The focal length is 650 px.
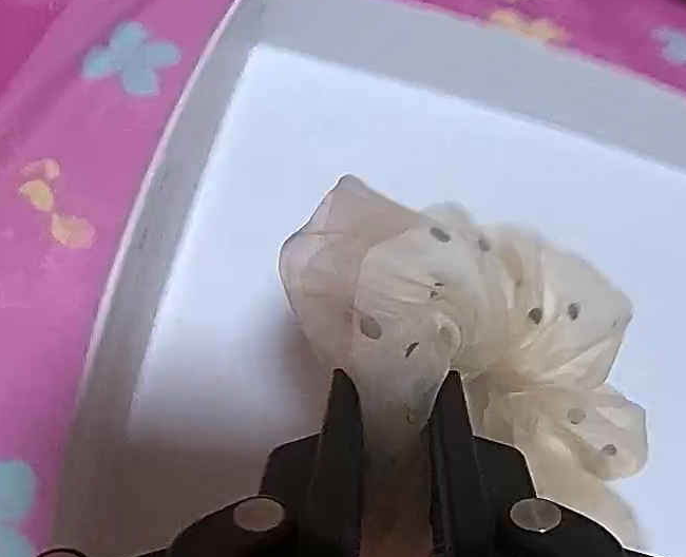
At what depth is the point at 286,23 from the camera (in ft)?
0.754

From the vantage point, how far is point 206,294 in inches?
7.17

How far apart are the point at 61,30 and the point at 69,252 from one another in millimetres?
99

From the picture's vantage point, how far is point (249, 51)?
0.758ft

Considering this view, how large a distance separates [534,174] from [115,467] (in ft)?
0.577

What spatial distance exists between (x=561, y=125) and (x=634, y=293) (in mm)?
78

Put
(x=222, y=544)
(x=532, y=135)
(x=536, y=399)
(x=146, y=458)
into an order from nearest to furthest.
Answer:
(x=222, y=544), (x=536, y=399), (x=146, y=458), (x=532, y=135)

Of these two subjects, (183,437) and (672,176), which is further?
(672,176)

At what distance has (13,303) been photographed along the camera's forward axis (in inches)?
6.55

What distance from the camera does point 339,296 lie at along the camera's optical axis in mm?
125

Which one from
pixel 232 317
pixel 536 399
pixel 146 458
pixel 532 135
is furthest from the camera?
pixel 532 135

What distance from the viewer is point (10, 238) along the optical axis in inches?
6.88

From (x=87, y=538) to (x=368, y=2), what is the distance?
0.195 m

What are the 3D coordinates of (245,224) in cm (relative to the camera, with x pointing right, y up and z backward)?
(-3.0, 1.6, -19.7)

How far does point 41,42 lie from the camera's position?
21.3 centimetres

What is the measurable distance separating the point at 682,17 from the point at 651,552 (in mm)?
326

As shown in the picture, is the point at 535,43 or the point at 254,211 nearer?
the point at 254,211

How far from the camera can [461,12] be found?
0.929ft

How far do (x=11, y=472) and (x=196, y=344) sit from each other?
0.062 meters

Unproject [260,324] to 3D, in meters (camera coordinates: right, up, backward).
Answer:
(-0.023, -0.013, -0.181)

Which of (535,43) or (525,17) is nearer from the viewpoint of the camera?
(535,43)

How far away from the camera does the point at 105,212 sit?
18.8cm

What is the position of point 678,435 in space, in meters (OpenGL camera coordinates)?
(0.109, -0.053, -0.190)
